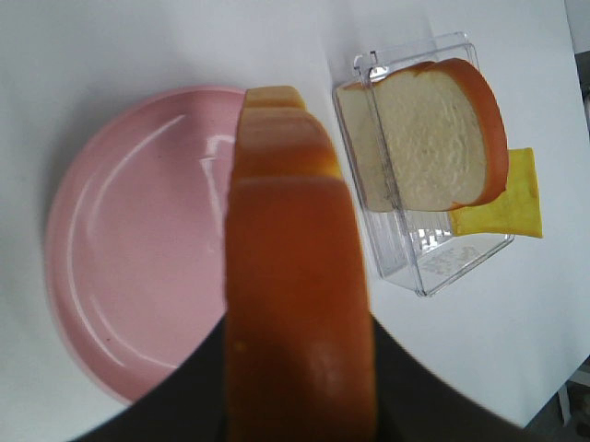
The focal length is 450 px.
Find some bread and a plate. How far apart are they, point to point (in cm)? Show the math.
Bread: pixel (439, 112), depth ≈ 29.1 cm
Plate: pixel (134, 239), depth ≈ 27.9 cm
Offset across the image ≈ 20.6 cm
Depth offset = 29.1 - 27.9 = 1.2 cm
Straight-line distance = sqrt(offset across the image^2 + depth offset^2) = sqrt(20.6^2 + 1.2^2) = 20.6 cm
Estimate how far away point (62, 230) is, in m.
0.25
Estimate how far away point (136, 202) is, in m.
0.28
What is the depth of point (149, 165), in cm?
28.6
